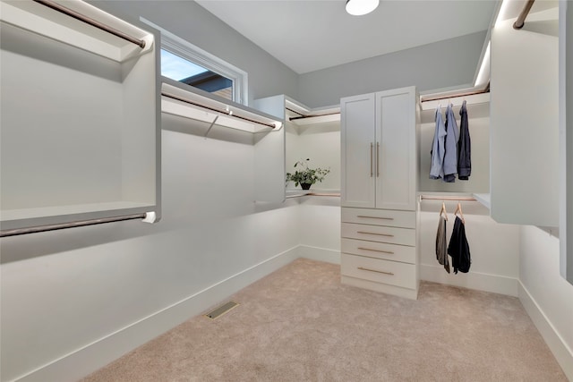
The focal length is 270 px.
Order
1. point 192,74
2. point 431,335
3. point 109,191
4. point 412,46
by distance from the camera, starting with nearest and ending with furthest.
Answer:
point 109,191, point 431,335, point 192,74, point 412,46

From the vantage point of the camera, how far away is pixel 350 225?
2.85m

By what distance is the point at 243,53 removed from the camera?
9.43 feet

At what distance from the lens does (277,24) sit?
8.82 feet

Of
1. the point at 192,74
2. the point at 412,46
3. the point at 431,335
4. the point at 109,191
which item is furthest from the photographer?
the point at 412,46

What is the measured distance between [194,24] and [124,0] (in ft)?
2.04

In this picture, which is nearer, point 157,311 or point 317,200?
point 157,311

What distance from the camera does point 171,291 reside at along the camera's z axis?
6.91 ft

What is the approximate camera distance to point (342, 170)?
2.85 metres

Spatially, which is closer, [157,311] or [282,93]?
[157,311]

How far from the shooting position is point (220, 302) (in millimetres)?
2502

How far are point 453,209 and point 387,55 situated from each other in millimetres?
2003

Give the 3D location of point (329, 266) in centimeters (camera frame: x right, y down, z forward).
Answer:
(57, 99, 351)

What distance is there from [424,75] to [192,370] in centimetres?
361

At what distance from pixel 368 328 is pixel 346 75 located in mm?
3008

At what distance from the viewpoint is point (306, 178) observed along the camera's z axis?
3275 millimetres

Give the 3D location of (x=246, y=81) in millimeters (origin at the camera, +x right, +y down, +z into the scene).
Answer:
(-437, -1199, 2920)

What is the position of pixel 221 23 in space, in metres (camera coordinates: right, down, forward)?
(-0.64, -1.64, 2.60)

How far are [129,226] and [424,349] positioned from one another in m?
2.20

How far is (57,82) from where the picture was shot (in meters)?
1.45

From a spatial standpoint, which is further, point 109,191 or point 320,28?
point 320,28

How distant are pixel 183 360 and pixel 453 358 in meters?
1.77

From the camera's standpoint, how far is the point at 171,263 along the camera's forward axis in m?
2.11
